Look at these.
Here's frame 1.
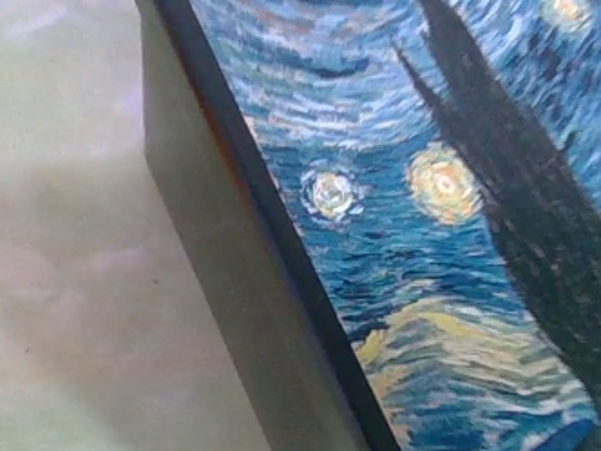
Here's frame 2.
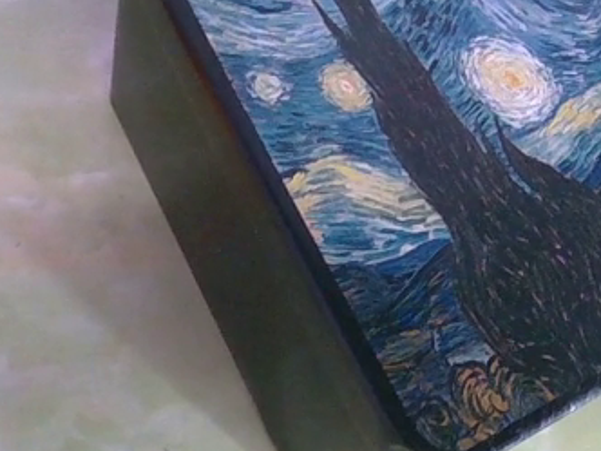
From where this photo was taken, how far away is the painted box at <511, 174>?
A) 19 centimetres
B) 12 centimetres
A
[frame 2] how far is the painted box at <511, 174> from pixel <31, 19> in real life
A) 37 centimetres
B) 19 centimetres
B
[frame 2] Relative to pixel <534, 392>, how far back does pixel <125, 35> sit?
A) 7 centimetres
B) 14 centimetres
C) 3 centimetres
A
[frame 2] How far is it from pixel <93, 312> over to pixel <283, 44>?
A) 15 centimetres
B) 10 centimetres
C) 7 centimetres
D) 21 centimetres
B
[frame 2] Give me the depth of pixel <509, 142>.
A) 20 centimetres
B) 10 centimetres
A
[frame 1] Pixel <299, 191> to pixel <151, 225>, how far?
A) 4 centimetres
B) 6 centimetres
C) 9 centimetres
C
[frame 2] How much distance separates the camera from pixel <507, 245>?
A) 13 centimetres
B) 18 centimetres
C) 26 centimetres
B
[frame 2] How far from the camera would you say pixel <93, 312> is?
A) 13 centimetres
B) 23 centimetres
B
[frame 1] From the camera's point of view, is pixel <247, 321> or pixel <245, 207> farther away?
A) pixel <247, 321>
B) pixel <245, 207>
A
